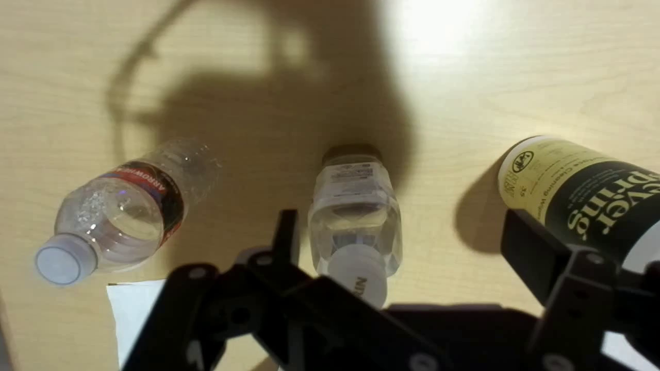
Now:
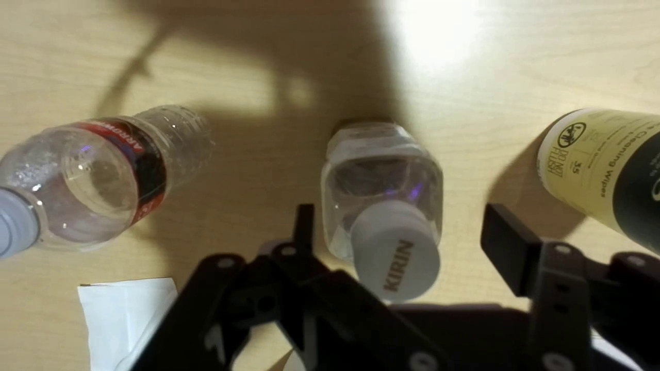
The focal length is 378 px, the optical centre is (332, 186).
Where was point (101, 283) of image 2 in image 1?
[126, 282]
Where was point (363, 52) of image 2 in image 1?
[346, 89]
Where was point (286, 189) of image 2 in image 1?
[283, 204]
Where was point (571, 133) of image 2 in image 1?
[522, 160]
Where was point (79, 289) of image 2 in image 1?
[108, 288]
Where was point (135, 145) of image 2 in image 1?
[160, 187]
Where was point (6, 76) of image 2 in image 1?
[42, 110]
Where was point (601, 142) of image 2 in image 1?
[541, 173]
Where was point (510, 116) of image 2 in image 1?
[474, 142]
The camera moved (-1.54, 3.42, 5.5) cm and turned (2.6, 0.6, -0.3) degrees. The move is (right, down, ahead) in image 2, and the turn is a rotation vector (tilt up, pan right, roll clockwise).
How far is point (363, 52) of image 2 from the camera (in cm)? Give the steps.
Same point in image 1: (346, 89)
Lens distortion: small
Without the rotation = (346, 89) rotated by (-2.6, -0.6, 0.3) degrees = (342, 107)
Shift in y = 107 - 52 = 55 px
Pixels from centre = 107 - 186 = -79 px
Depth = (focal length * move down - pixels from centre * move ahead) / shift = (378 * 3.42 - (-79) * 5.5) / 55 = (1292.76 - (-434.5)) / 55 = 1727.26 / 55 = 31.4 cm
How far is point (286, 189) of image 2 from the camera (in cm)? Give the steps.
Same point in image 1: (283, 204)
Lens distortion: small
Without the rotation = (283, 204) rotated by (-2.6, -0.6, 0.3) degrees = (279, 221)
Shift in y = 221 - 189 = 32 px
Pixels from centre = 221 - 186 = 35 px
Depth = (focal length * move down - pixels from centre * move ahead) / shift = (378 * 3.42 - 35 * 5.5) / 32 = (1292.76 - 192.5) / 32 = 1100.26 / 32 = 34.4 cm
